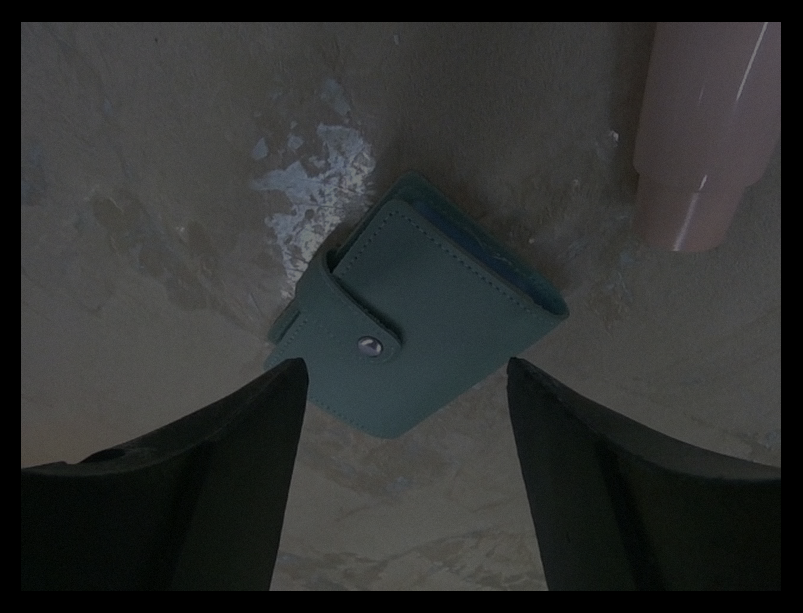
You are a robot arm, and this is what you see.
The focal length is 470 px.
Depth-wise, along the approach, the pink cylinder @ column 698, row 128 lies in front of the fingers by 1.9cm.
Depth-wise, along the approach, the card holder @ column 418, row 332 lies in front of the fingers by 2.1cm.
